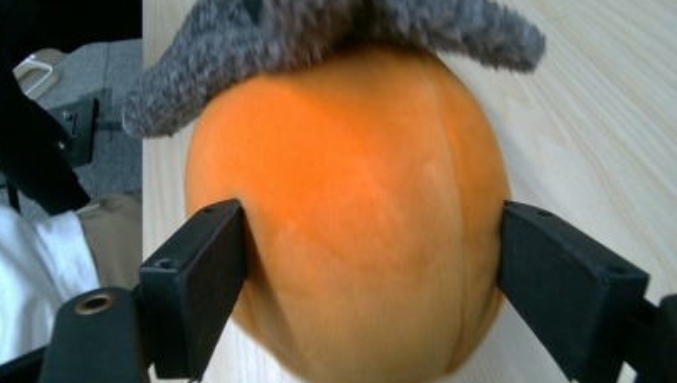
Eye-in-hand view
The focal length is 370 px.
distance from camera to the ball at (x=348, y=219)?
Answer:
about 3.3 in
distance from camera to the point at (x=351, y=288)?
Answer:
about 3.3 in
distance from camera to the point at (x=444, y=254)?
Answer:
about 3.4 in
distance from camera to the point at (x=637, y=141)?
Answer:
about 8.6 in
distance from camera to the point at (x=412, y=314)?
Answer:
about 3.3 in
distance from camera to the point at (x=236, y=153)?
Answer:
about 3.7 in
